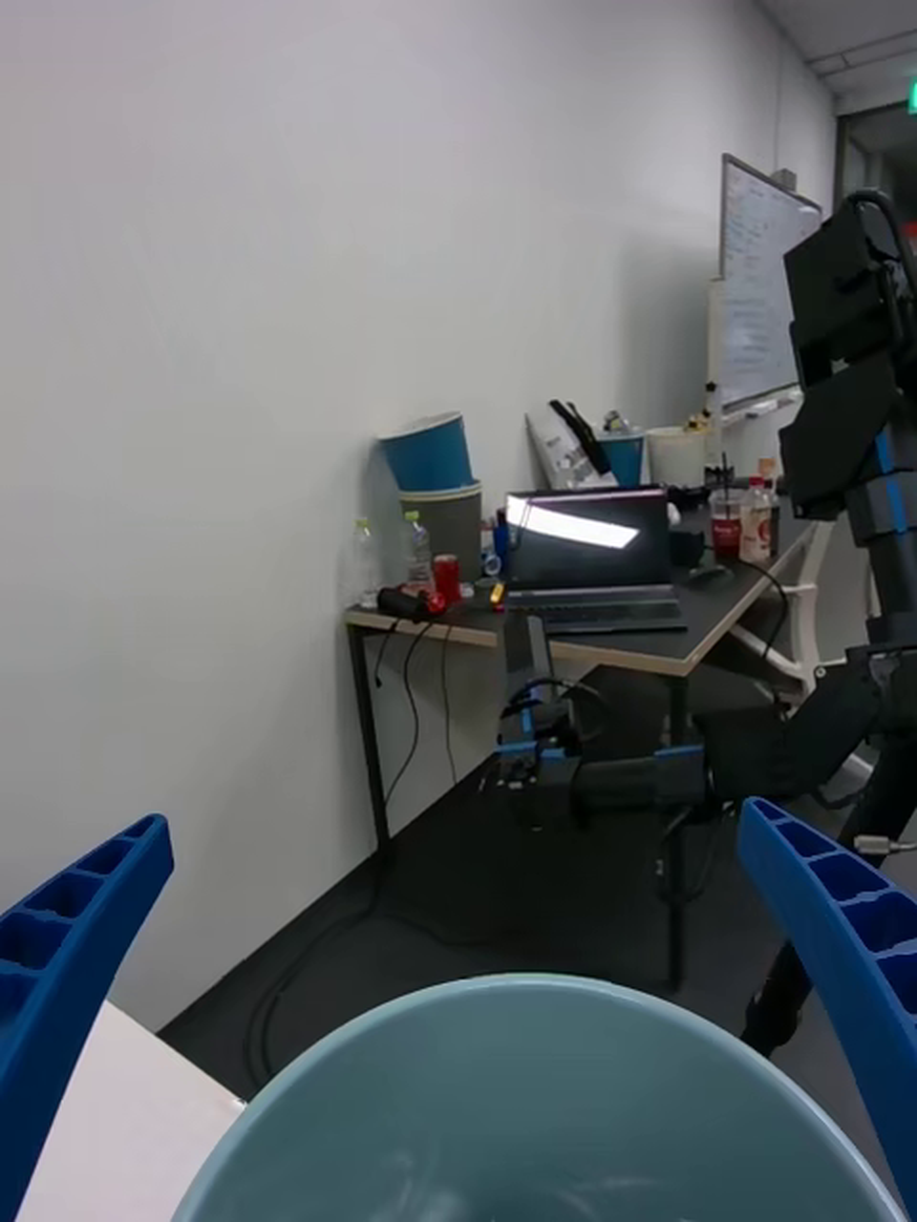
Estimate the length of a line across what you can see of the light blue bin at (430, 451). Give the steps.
Actual size ≈ 18.6 cm
Opposite edges: (388, 462), (467, 448)
Apparent size = √((467 - 388)² + (462 - 448)²) = 80 px
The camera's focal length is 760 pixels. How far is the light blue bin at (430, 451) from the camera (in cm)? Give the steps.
Depth = focal length · actual size / apparent size = 760 · 18.6 / 80 = 176.7 cm
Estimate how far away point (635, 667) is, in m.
1.353
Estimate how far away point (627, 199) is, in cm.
263.5
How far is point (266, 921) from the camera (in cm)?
164.2
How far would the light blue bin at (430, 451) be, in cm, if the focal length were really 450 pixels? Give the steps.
Depth = focal length · actual size / apparent size = 450 · 18.6 / 80 = 104.6 cm
